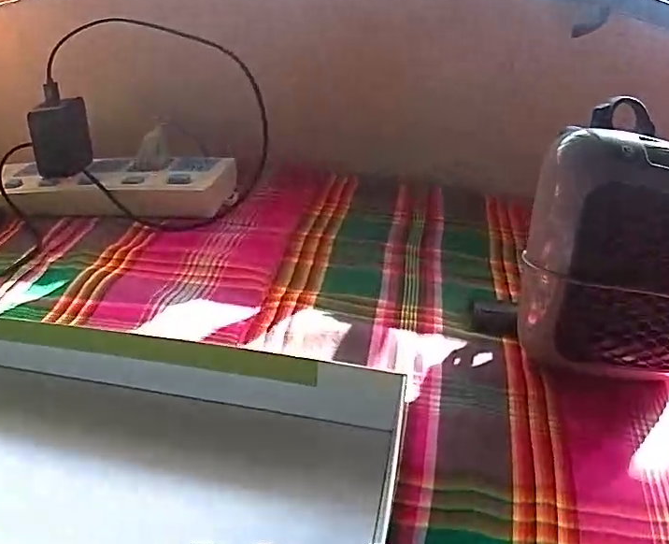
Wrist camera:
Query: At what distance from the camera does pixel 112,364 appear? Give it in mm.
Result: 259mm from the camera.
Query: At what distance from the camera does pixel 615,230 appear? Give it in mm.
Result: 250mm from the camera.
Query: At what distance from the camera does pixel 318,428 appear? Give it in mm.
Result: 249mm from the camera.
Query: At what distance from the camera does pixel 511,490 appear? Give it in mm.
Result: 227mm from the camera.
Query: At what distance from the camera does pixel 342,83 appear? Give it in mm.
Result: 494mm from the camera.
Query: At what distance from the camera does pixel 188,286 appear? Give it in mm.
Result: 354mm from the camera.
